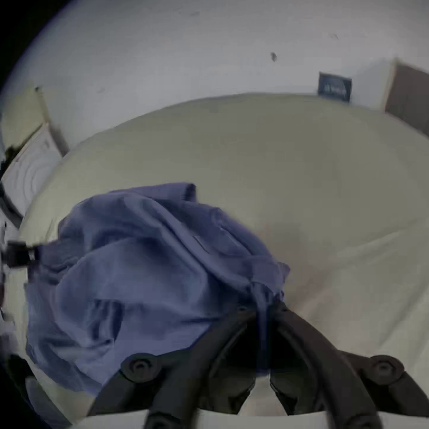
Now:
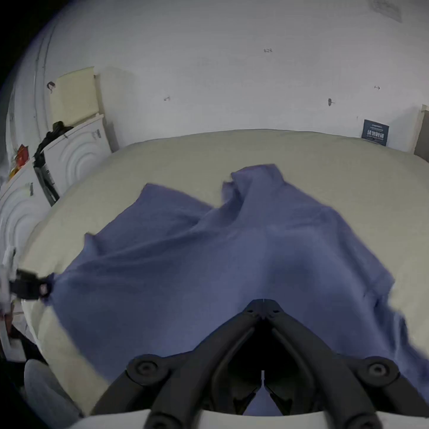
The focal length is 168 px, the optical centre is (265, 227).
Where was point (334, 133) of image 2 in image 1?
[283, 91]
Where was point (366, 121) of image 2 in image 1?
[322, 75]
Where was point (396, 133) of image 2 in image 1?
[362, 89]
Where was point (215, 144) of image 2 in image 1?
[137, 132]
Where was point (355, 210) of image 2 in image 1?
[246, 203]
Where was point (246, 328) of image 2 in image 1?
on the gripper
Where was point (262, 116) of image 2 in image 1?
[197, 85]
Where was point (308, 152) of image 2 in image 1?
[227, 120]
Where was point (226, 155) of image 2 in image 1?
[136, 145]
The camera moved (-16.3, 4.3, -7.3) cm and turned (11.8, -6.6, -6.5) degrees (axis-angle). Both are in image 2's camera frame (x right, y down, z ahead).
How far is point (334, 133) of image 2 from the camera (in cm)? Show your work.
Same point in image 1: (283, 91)
Lens distortion: too large to triangulate
Depth ~ 81.0 cm
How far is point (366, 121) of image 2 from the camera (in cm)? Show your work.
Same point in image 1: (322, 75)
Lens distortion: too large to triangulate
Depth ~ 72.3 cm
